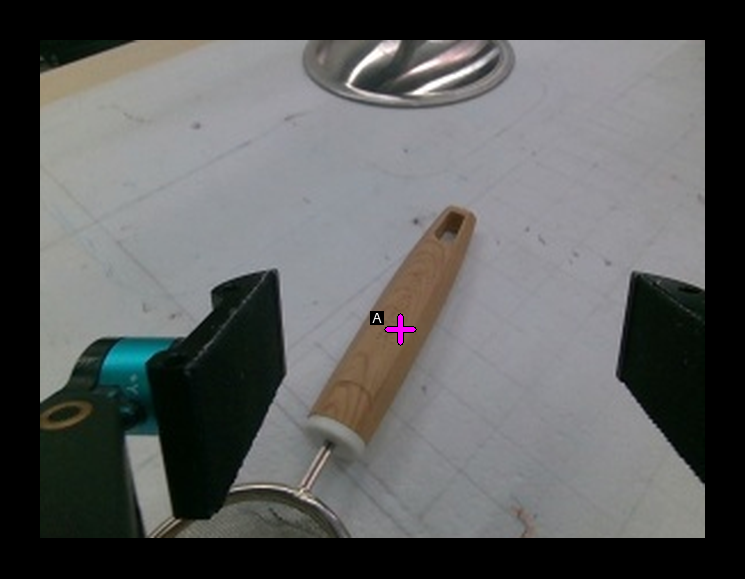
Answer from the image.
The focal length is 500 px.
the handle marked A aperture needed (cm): 2.2
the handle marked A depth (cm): 17.9
